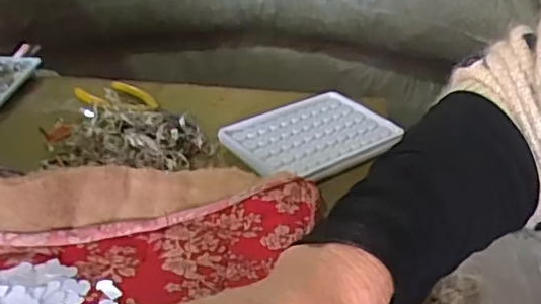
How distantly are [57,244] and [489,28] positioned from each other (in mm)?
1012

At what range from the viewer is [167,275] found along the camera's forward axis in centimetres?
35.6

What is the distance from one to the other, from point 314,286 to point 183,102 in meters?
0.36

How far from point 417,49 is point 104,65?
65.8 centimetres

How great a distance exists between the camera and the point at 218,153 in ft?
1.55

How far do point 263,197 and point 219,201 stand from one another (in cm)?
3.0

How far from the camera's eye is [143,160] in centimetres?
42.4

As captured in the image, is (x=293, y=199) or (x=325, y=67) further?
(x=325, y=67)

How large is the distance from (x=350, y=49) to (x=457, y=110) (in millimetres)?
942

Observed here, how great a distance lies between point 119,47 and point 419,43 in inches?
24.11

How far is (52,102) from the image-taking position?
1.685 feet

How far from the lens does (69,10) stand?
1089mm

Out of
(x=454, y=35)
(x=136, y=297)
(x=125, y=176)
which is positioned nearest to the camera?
(x=136, y=297)

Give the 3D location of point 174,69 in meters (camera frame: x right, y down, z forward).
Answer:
(-0.208, -0.180, 1.286)

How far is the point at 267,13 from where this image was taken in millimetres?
1123

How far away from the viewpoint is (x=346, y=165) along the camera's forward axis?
462mm

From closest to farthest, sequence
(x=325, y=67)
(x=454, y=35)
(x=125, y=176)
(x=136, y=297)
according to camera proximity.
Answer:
(x=136, y=297), (x=125, y=176), (x=454, y=35), (x=325, y=67)

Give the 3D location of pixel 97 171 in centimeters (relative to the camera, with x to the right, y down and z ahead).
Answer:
(-10.8, 1.2, 37.8)

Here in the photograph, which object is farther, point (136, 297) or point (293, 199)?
point (293, 199)

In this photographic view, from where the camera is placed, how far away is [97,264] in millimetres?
358

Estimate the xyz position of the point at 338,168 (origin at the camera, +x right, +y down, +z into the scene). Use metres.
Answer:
(0.054, 0.013, 0.461)

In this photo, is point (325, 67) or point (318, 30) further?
point (325, 67)

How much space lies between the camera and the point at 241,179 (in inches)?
16.32
